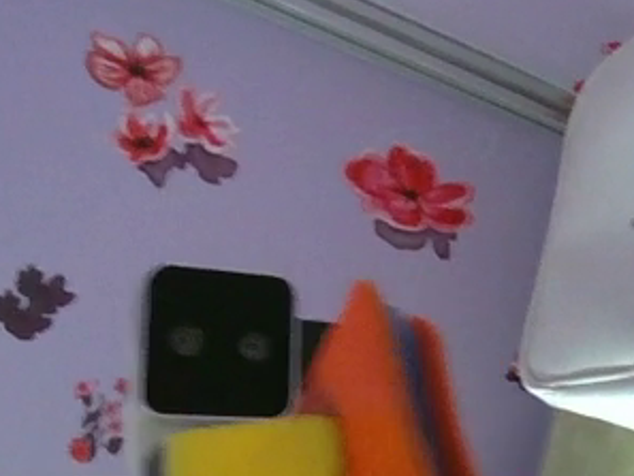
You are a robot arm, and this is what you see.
The surface at [80, 267] lies at a distance from the surface at [588, 240] of about 15 inches.
The surface at [457, 323] lies at a distance from the surface at [173, 270] of about 20 inches.
The surface at [558, 67] lies at a distance from the surface at [532, 421] of about 12 inches.
